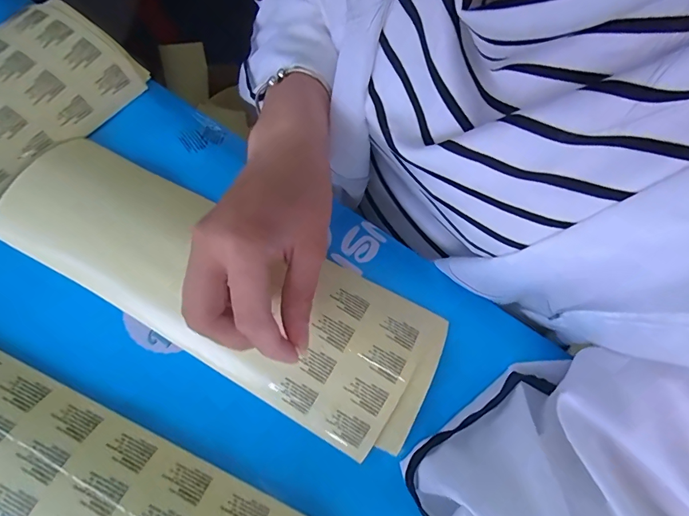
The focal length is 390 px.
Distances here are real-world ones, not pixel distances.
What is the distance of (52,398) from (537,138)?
30.3cm

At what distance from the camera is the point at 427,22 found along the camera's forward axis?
19.4cm

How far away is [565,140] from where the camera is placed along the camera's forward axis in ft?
0.56

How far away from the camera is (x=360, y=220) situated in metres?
0.31

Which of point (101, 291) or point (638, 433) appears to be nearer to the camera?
point (638, 433)

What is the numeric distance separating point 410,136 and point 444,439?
181 millimetres

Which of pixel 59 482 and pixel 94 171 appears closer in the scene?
pixel 59 482

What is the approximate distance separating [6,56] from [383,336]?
0.33 metres

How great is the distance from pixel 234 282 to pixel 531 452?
0.601 ft

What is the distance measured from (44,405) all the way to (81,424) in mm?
25

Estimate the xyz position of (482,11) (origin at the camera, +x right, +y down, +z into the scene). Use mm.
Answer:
(53, -95, 149)

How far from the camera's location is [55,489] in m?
0.21

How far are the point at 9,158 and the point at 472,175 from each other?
1.023 ft

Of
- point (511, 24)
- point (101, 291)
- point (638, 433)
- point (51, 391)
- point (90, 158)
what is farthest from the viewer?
point (90, 158)

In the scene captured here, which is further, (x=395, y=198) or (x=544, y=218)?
(x=395, y=198)

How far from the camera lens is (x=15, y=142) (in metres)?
0.27

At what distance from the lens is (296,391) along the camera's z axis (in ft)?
0.82

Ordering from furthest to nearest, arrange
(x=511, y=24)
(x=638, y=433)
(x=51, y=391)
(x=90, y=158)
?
1. (x=90, y=158)
2. (x=51, y=391)
3. (x=638, y=433)
4. (x=511, y=24)

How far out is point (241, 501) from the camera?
22.6 cm

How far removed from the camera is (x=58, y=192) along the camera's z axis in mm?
272

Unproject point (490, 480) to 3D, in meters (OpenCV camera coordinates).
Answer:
(0.077, 0.117, 0.212)

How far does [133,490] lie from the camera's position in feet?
0.70

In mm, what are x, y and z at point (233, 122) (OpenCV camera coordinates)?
(-265, -324, 918)
